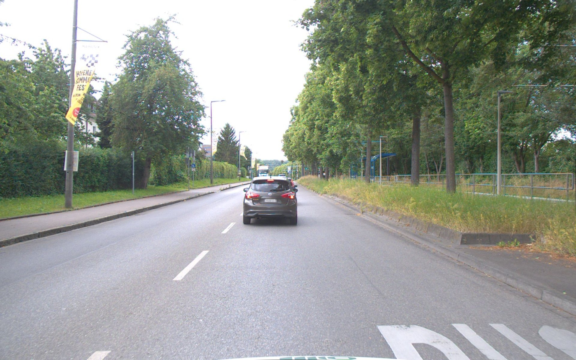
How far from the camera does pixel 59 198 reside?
25189mm

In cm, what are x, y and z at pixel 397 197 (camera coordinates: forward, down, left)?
(1720, 69, -371)

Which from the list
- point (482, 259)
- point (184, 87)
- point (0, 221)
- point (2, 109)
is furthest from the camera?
point (184, 87)

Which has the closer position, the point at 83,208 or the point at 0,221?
the point at 0,221

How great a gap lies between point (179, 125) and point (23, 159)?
55.1 feet

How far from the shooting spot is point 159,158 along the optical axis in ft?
141

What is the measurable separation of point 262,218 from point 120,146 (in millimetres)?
28128

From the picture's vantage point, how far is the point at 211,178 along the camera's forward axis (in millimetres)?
78731

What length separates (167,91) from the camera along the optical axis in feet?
120

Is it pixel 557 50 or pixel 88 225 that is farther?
pixel 88 225

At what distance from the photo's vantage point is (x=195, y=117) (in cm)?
3841

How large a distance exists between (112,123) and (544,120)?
33120 mm

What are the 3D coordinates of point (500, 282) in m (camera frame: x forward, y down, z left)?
(7.38, 1.53, -3.17)

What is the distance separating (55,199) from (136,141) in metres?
13.3

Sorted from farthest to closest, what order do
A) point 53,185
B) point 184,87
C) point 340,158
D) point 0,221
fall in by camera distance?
point 340,158, point 184,87, point 53,185, point 0,221

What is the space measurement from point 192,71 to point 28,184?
17.5 meters

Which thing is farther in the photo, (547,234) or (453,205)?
(453,205)

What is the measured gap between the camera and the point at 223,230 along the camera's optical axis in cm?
1411

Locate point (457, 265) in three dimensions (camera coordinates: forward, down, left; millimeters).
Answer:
(8742, 1526, -2963)

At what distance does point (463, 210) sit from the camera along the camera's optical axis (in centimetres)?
1112

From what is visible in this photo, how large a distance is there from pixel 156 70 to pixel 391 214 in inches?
1047

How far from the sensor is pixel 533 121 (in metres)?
37.6

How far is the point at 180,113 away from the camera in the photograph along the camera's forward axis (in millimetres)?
36855
